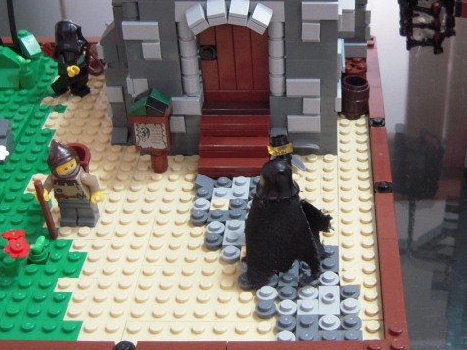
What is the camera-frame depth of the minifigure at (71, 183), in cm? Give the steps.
Edge pixels: (73, 143), (72, 227)
Physical span across the line of sight ~ 3.5 cm
Apparent span = sqrt((73 - 72)**2 + (227 - 143)**2) = 84 px
Focal length ~ 820 px
Distance = focal length * physical span / apparent span = 820 * 3.5 / 84 = 34.2 cm
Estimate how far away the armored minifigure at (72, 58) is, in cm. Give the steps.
Edge pixels: (71, 20), (70, 93)
Physical span across the line of sight ~ 3.9 cm
Apparent span = sqrt((71 - 70)**2 + (93 - 20)**2) = 73 px
Distance = focal length * physical span / apparent span = 820 * 3.9 / 73 = 43.8 cm
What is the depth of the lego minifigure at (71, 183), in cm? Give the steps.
Edge pixels: (73, 143), (72, 227)
Physical span across the line of sight ~ 3.5 cm
Apparent span = sqrt((73 - 72)**2 + (227 - 143)**2) = 84 px
Distance = focal length * physical span / apparent span = 820 * 3.5 / 84 = 34.2 cm
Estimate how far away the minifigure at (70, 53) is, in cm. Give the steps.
Edge pixels: (68, 19), (67, 93)
Physical span across the line of sight ~ 4.0 cm
Apparent span = sqrt((68 - 67)**2 + (93 - 19)**2) = 74 px
Distance = focal length * physical span / apparent span = 820 * 4.0 / 74 = 44.3 cm
